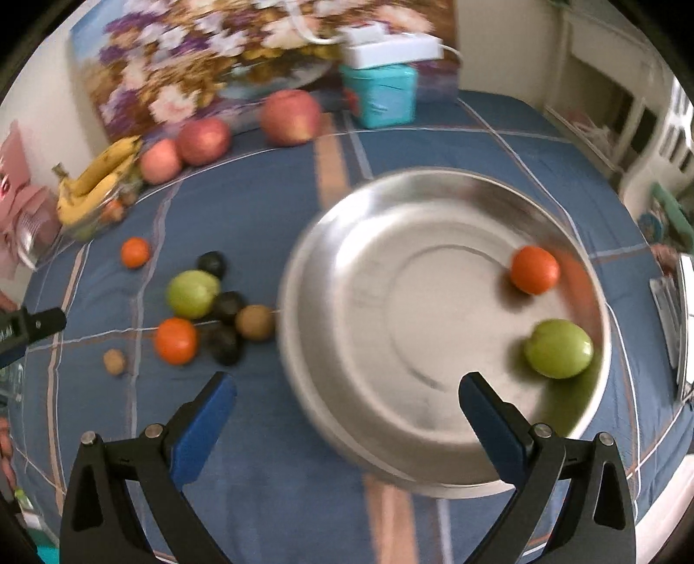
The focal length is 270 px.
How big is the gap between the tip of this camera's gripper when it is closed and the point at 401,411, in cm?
5.5

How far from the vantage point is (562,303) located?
161 millimetres

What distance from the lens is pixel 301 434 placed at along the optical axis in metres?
0.154

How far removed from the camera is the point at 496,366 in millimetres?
158

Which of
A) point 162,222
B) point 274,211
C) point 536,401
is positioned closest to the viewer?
point 536,401

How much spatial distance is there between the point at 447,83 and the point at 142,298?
50.8 cm

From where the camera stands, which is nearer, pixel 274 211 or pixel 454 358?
pixel 454 358

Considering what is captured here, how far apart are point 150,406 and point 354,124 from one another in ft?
1.294

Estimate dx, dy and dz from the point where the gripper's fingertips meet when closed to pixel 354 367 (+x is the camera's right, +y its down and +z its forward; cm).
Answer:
(0.4, 0.9, 4.0)

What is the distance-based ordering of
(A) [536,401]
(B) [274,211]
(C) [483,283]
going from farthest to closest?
1. (B) [274,211]
2. (C) [483,283]
3. (A) [536,401]

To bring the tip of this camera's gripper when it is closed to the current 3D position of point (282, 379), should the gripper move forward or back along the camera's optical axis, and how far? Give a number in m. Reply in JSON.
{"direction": "forward", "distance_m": 0.042}

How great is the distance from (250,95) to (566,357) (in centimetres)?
47.0

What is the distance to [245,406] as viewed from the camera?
0.542 ft

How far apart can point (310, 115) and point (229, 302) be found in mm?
235

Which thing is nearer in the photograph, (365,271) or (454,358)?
(454,358)

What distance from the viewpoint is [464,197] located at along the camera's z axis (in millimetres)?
203

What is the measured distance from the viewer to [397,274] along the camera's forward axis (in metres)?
0.197

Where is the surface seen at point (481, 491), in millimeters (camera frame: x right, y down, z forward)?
(71, 103, 99)

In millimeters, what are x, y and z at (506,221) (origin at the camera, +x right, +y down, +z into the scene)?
(140, -66, 195)

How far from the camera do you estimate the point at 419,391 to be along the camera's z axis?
15.9 cm

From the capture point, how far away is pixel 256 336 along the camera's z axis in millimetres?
174

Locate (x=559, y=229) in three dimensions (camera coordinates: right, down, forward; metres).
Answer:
(0.177, -0.056, 0.163)

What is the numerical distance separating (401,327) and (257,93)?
0.380m

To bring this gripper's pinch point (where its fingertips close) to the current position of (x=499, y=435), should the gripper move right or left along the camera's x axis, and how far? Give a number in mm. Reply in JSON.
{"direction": "right", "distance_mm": 49}

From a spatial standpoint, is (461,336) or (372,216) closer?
(461,336)

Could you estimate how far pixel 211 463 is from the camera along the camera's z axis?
14.7 cm

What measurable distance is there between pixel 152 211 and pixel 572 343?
0.461 metres
